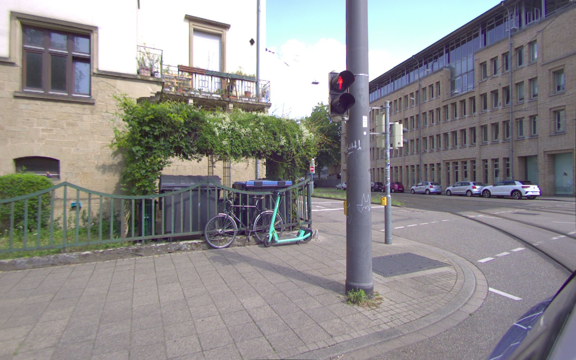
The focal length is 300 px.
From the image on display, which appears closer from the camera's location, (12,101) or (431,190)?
(12,101)

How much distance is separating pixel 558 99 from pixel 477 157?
29.0 feet

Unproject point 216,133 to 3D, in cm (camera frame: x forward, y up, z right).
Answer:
(669, 93, -152)

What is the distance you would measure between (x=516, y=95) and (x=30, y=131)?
35882 mm

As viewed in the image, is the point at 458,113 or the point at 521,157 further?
the point at 458,113

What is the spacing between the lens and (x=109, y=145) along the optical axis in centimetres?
836

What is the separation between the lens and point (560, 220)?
1062cm

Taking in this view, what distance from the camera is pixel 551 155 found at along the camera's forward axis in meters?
25.6

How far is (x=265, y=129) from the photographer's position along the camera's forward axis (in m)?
7.38

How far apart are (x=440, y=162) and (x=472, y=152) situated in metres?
5.23

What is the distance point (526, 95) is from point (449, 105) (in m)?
8.29

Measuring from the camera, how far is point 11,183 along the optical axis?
7.02 m

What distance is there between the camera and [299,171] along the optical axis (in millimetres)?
8091

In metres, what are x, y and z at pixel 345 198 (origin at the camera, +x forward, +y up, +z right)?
(24.74, -1.72, 5.08)

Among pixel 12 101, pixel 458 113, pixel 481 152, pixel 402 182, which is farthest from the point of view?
pixel 402 182

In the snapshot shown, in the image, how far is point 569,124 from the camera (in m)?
24.2

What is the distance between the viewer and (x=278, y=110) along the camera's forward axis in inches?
301

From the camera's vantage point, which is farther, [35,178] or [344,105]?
[35,178]

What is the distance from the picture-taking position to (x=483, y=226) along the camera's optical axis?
9588 mm

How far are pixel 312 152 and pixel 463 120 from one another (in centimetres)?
3347

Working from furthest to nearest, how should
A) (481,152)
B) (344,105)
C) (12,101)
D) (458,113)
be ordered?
1. (458,113)
2. (481,152)
3. (12,101)
4. (344,105)

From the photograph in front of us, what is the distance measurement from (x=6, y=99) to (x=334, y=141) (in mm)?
62084

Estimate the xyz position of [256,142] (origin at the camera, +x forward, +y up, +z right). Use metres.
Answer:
(7.04, 0.78, -0.65)
